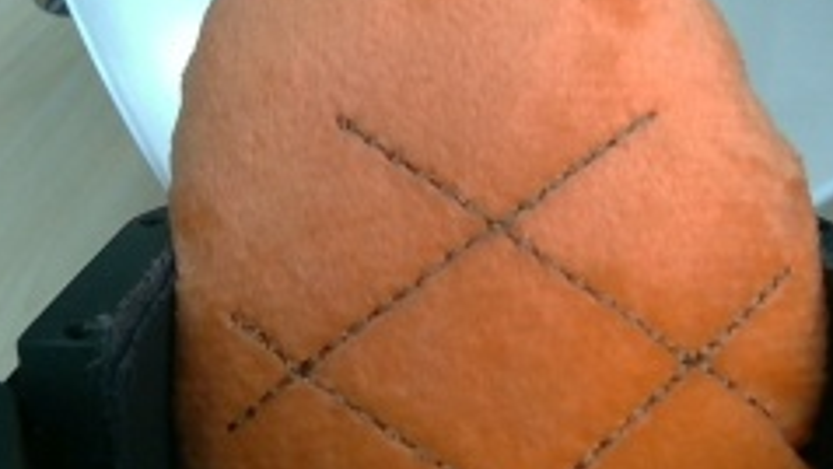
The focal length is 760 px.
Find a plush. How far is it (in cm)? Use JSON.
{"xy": [502, 358], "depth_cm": 6.4}
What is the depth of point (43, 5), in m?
0.398
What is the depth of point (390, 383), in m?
0.065
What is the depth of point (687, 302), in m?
0.065
